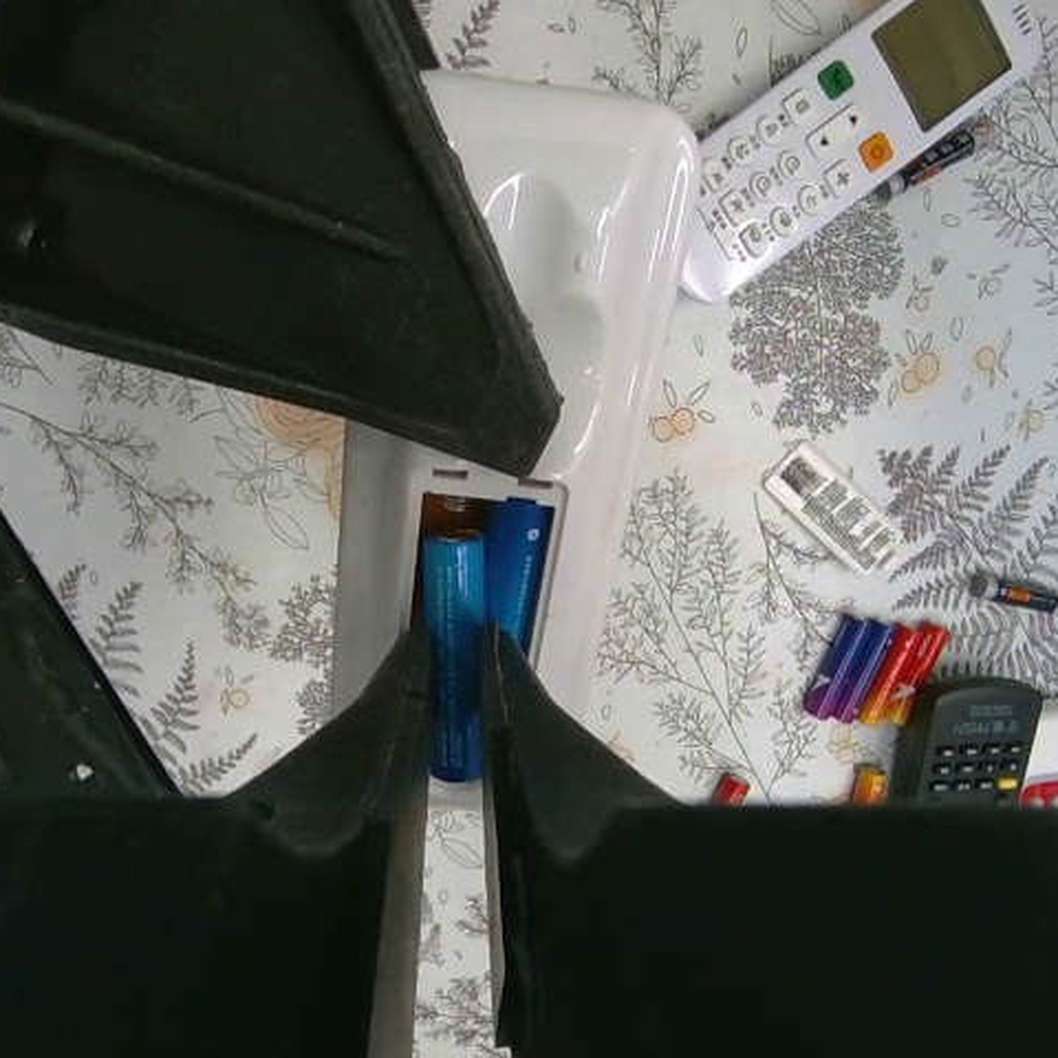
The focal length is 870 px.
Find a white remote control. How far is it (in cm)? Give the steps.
Pixel: (893, 87)
Opposite edges: (798, 71), (882, 182)
Apparent span = sqrt((882 - 798)**2 + (182 - 71)**2) = 139 px
Actual span ~ 4.5 cm
Distance from the camera = focal length * actual span / apparent span = 870 * 4.5 / 139 = 28.2 cm
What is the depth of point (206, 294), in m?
0.11
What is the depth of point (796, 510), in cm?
32.6
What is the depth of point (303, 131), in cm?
10.4
